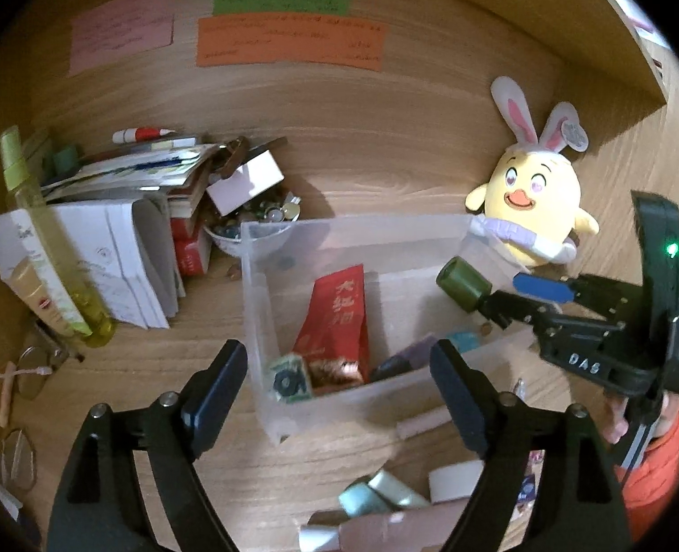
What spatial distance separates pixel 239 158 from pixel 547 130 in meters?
0.43

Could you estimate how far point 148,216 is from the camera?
17.2 centimetres

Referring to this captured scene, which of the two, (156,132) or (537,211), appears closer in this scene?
(156,132)

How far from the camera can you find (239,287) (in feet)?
0.91

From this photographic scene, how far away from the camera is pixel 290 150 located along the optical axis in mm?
302

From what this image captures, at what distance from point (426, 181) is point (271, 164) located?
0.787ft

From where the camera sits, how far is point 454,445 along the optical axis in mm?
175

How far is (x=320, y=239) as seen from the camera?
0.840ft

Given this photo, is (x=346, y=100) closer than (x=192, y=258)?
No

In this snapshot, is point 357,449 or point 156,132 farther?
point 156,132

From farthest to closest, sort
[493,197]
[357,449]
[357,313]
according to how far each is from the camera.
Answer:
[493,197] > [357,313] > [357,449]

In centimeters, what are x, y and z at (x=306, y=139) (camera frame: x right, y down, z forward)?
(-3.9, -16.3, 29.9)

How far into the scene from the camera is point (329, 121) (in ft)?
0.95

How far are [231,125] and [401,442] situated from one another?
13.94 inches

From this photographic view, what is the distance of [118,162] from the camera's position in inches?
6.64

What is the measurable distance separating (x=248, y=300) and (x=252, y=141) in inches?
8.36

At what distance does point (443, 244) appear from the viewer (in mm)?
311

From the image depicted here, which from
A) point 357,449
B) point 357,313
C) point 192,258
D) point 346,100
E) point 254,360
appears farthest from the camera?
point 346,100

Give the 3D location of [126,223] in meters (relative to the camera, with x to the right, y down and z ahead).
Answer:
(-0.147, -0.035, 0.145)

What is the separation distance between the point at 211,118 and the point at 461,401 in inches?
13.12

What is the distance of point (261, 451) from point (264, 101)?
334 millimetres

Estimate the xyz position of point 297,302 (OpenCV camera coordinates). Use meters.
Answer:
(-0.042, 0.026, 0.270)

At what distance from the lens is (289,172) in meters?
0.32
